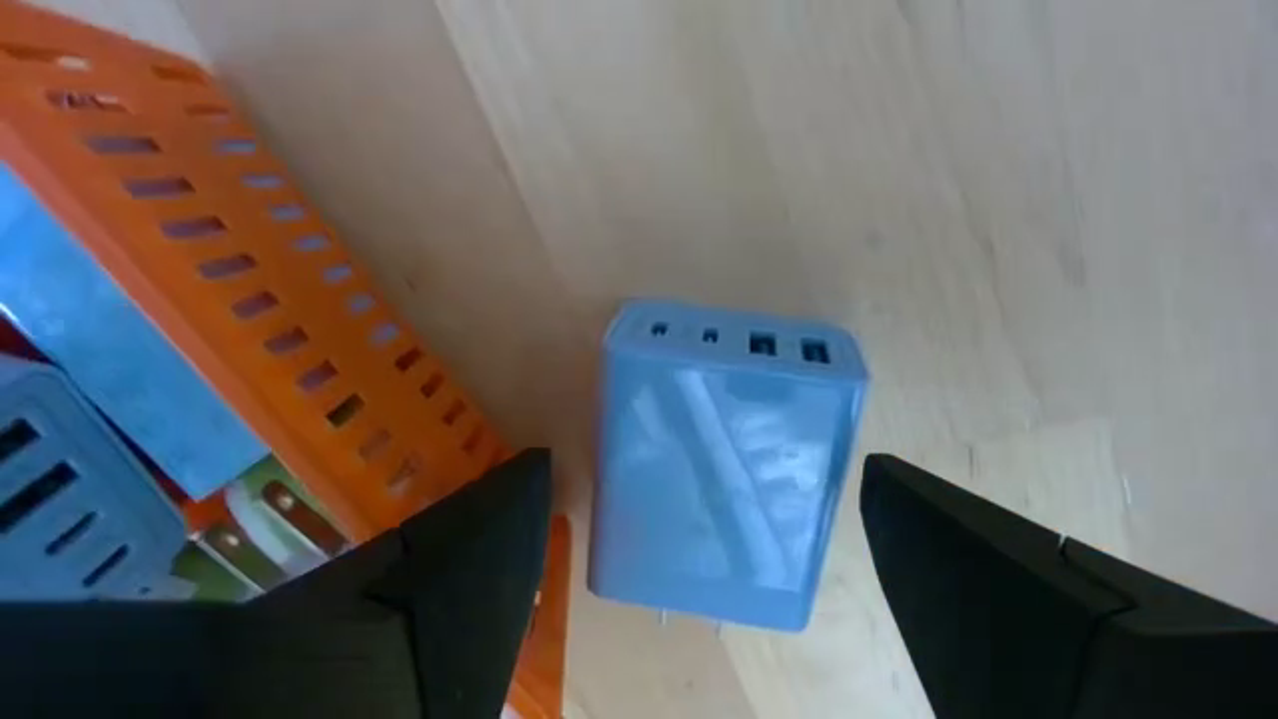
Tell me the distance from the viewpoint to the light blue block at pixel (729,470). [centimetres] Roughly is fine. 11cm
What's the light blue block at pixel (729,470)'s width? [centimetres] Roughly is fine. 4cm
